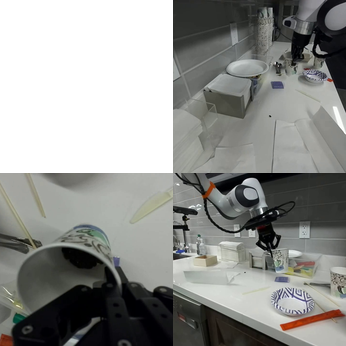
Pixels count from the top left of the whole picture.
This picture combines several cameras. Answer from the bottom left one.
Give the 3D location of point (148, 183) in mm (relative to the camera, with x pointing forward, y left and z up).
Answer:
(267, -91, 113)

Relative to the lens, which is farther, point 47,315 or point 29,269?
point 29,269

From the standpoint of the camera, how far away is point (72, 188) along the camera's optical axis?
29.5 cm

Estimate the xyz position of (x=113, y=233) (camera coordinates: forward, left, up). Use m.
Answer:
(0.303, -0.046, 0.045)

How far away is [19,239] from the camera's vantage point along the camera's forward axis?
35.1 cm

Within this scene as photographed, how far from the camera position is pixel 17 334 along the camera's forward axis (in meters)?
0.080

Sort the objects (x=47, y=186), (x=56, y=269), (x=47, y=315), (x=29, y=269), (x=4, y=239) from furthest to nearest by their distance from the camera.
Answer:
1. (x=4, y=239)
2. (x=47, y=186)
3. (x=56, y=269)
4. (x=29, y=269)
5. (x=47, y=315)

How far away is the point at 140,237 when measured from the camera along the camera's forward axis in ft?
0.968

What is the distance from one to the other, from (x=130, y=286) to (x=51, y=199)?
23.9 cm

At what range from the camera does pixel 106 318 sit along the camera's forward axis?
0.293 ft

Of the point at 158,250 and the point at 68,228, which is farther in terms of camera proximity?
the point at 68,228

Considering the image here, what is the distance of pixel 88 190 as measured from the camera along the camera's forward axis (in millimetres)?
290

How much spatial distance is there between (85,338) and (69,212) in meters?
0.257

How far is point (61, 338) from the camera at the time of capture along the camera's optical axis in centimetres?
9.5

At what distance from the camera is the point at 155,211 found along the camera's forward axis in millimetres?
276

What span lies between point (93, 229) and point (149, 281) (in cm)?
16.9

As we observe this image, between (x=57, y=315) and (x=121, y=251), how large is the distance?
0.234m
